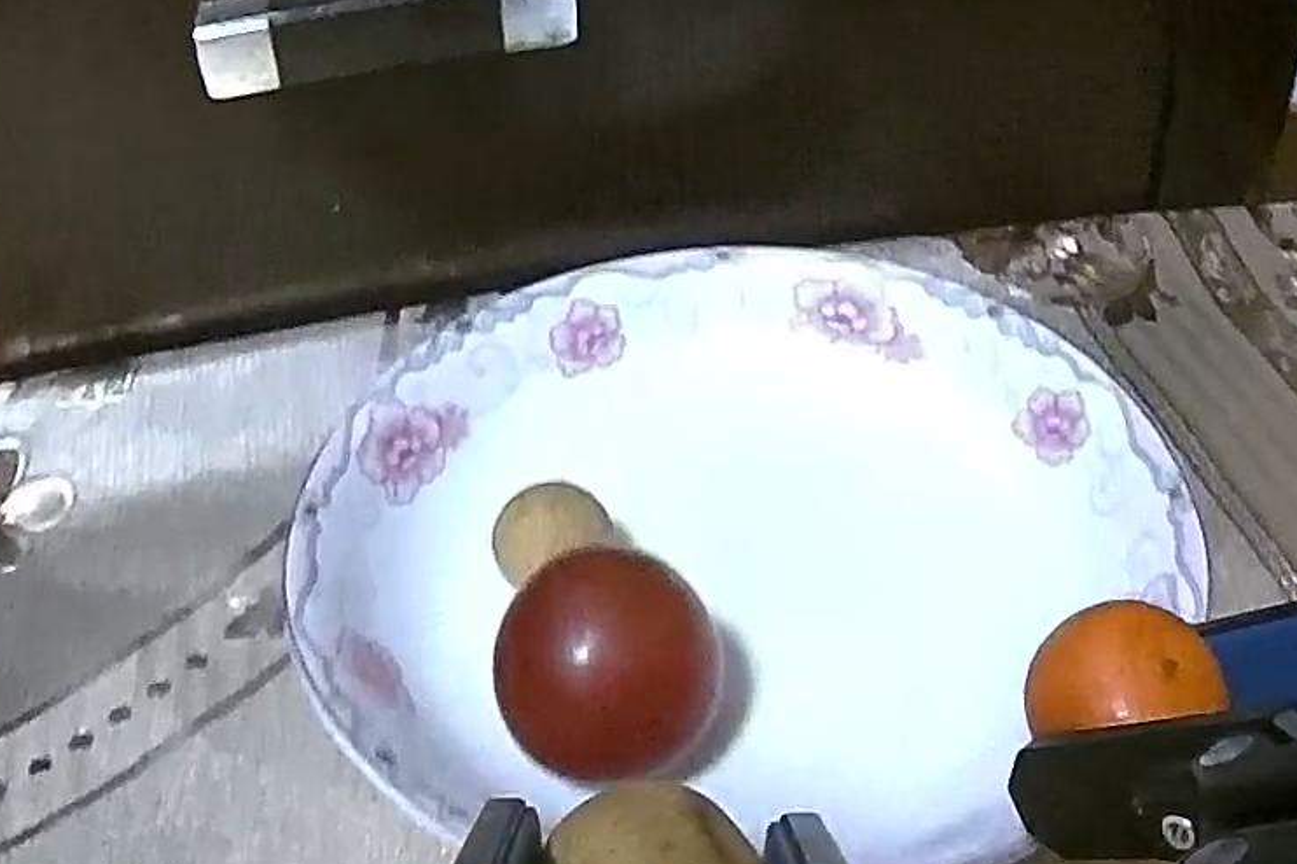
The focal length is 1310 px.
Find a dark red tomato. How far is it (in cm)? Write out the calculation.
Location: (610, 660)
Edge pixels: (493, 664), (721, 664)
Apparent span = 721 - 493 = 228 px
Physical span ≈ 3.9 cm
Depth = focal length × physical span / apparent span = 1310 × 3.9 / 228 = 22.4 cm
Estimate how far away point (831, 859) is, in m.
0.130
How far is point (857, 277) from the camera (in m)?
0.305
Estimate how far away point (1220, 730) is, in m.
0.143
